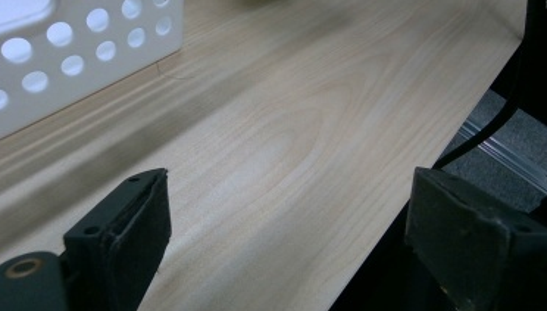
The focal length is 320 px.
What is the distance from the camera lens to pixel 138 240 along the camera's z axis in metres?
0.073

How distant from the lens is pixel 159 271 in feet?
0.372

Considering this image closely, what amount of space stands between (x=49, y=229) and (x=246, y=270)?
74 mm

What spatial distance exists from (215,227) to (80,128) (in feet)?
0.244

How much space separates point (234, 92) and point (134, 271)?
0.114m

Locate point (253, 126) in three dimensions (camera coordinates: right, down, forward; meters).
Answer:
(-0.010, -0.014, 0.158)

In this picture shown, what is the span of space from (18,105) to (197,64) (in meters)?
0.083

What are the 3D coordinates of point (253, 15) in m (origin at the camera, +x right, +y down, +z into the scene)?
(-0.013, -0.089, 0.205)

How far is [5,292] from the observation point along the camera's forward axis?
0.172 feet

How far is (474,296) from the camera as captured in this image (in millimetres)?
69

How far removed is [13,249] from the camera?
0.351ft

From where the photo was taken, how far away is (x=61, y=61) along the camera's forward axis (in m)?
0.121

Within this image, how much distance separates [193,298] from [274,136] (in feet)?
0.266

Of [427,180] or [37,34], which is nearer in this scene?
[427,180]

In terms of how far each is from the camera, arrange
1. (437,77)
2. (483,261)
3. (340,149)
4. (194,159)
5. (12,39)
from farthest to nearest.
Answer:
(437,77) → (340,149) → (194,159) → (12,39) → (483,261)

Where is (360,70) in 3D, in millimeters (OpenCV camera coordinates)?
(54, -52, 199)

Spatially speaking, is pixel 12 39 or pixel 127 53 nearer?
pixel 12 39

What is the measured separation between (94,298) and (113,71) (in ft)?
0.375

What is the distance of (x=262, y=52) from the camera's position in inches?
7.42

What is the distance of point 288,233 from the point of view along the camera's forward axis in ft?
0.434

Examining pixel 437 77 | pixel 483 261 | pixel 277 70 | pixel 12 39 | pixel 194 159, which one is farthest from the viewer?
pixel 437 77

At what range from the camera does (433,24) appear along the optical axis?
24.5cm

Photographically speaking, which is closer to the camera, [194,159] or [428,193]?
[428,193]
